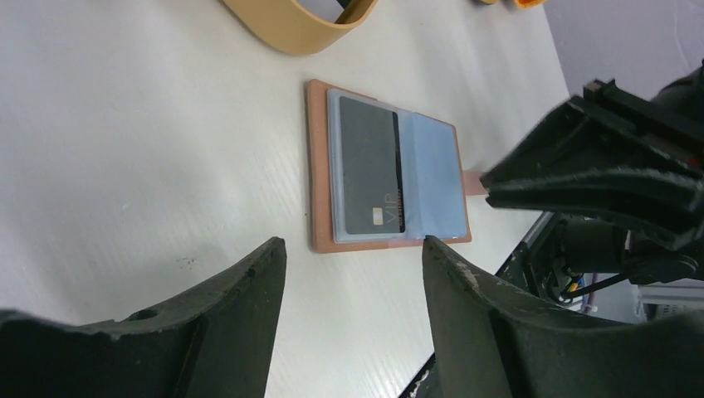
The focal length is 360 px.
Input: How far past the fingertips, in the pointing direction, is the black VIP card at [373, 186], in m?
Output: 0.073 metres
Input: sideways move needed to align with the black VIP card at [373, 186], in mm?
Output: 12 millimetres to the right
